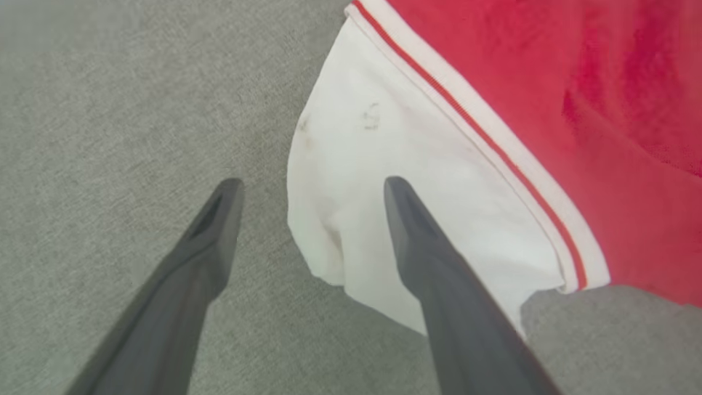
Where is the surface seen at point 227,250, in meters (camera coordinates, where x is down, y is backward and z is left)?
(0.013, -0.087, 0.030)

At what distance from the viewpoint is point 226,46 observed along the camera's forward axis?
0.553 feet

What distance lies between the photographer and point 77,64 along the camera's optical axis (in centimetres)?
16.8

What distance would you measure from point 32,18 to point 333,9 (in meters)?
0.172

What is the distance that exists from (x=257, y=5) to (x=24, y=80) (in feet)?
0.425

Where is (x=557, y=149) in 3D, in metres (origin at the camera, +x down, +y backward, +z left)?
(-0.021, -0.154, -0.087)

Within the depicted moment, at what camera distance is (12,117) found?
16.2 centimetres

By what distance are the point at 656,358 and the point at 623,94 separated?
0.383ft

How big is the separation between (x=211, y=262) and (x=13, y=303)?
0.140 metres

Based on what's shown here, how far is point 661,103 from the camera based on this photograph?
15.8 cm

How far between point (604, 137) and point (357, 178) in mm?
106

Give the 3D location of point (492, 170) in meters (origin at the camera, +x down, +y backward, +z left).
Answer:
(-0.012, -0.152, -0.059)

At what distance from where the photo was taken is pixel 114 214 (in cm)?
15.4

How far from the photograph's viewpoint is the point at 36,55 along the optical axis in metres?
0.170

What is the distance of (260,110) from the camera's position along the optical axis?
0.163 meters

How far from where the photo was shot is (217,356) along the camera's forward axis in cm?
14.8

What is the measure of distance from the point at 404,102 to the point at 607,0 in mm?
110

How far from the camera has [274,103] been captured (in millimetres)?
164
